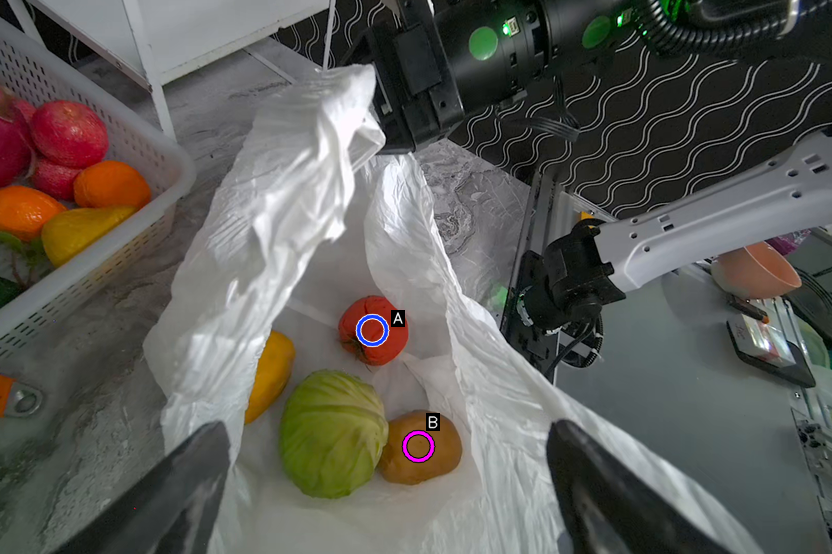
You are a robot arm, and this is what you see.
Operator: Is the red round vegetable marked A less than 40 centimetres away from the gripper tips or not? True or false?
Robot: true
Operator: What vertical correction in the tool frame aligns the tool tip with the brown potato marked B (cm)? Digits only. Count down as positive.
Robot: 21.9
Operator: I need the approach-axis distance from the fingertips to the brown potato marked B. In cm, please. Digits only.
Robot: 15.1
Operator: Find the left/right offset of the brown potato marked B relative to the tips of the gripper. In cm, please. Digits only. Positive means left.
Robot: -2.9
